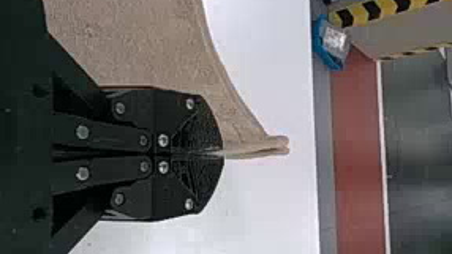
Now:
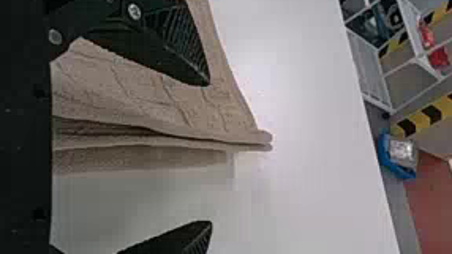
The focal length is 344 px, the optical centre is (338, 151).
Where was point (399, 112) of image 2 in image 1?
[340, 0]
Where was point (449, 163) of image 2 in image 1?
[376, 64]
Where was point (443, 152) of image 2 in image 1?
[373, 52]
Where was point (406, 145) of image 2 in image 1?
[340, 36]
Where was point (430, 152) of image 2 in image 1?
[361, 49]
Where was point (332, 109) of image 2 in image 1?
out of view
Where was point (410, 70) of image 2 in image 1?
out of view
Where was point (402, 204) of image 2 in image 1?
[324, 92]
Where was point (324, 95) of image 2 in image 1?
out of view
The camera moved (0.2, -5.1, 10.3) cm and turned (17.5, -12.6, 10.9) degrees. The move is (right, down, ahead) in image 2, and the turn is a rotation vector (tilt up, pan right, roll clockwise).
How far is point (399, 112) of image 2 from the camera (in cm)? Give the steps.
Same point in image 1: (340, 0)
Lens distortion: small
With the camera's turn undone = (340, 0) rotated by (-17.5, 12.6, -10.9) degrees = (396, 107)
Shift in y = 107 - 112 = -5 px, too small to triangulate
Depth by eye ≈ 227.7 cm
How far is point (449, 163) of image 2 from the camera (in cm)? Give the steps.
Same point in image 1: (376, 64)
Lens distortion: small
With the camera's turn undone = (376, 64) rotated by (-17.5, 12.6, -10.9) degrees = (446, 156)
Shift in y = 156 - 163 = -7 px, too small to triangulate
Depth by eye ≈ 297.1 cm
